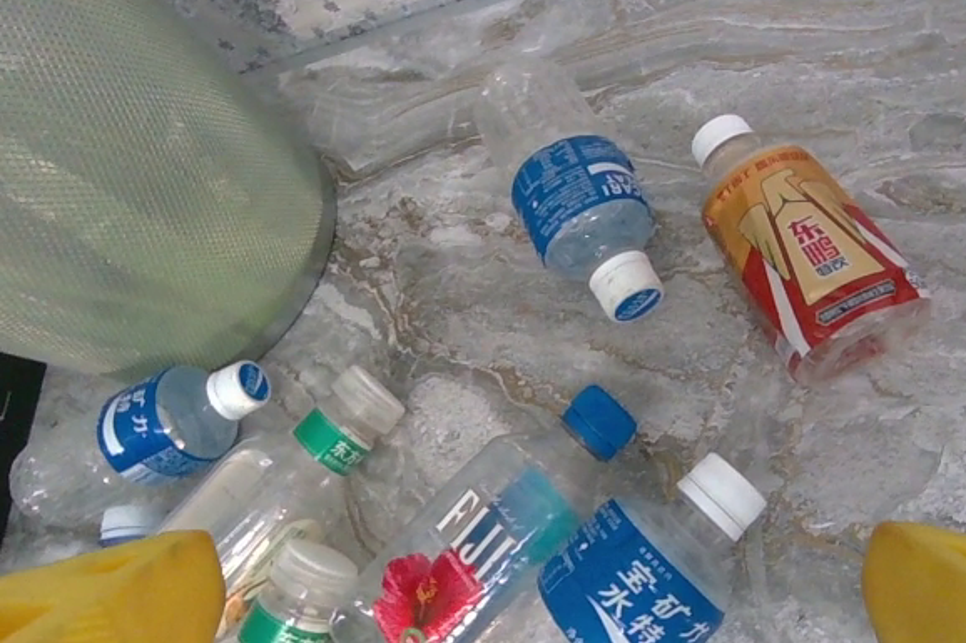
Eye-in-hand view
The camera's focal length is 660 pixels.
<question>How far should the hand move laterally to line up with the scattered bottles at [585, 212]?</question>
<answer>0.023 metres to the right</answer>
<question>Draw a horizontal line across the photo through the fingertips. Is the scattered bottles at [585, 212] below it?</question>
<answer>no</answer>
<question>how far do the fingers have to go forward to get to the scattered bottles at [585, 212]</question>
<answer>0.228 metres</answer>
